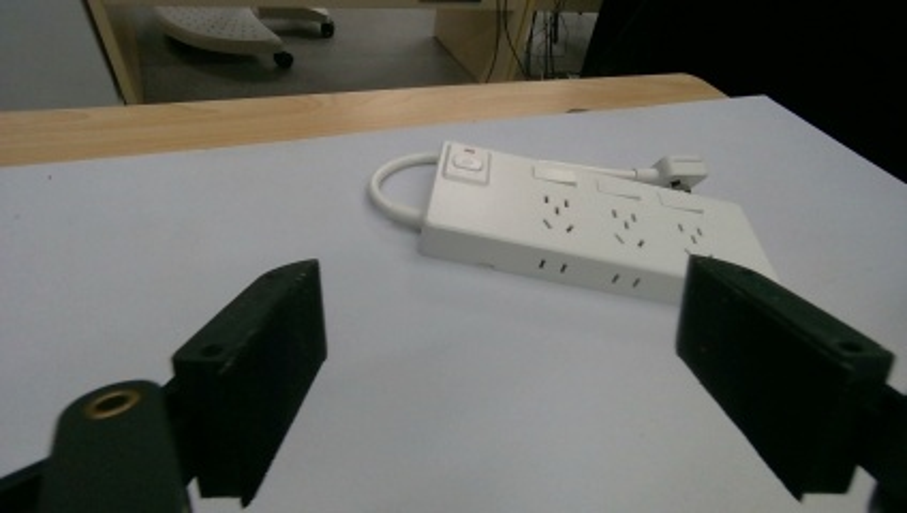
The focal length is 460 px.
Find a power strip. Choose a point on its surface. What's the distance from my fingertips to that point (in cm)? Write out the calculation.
Where the fingertips would meet: pixel (496, 283), depth ≈ 11.2 cm
Power strip: pixel (555, 221), depth ≈ 27.3 cm
Forward = object depth − fingertip depth = 27.3 − 11.2 = 16.1 cm
Right of the fingertips ≈ 5.0 cm
Down from the fingertips ≈ -2.7 cm
Distance = √(forward² + right² + down²) = √(16.1² + 5.0² + (-2.7)²) = 17.1 cm
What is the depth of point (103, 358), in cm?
19.5
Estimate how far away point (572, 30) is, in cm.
221.4
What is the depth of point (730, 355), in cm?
8.4
